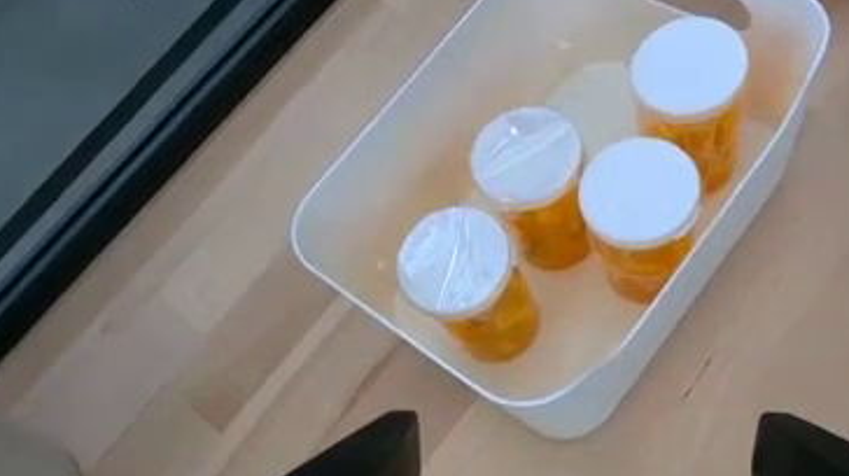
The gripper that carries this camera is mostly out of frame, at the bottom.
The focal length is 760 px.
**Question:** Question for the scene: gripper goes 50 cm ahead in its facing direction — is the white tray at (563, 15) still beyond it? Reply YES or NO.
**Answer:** NO

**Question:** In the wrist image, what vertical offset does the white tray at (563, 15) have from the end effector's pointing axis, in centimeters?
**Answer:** up by 7.3 cm

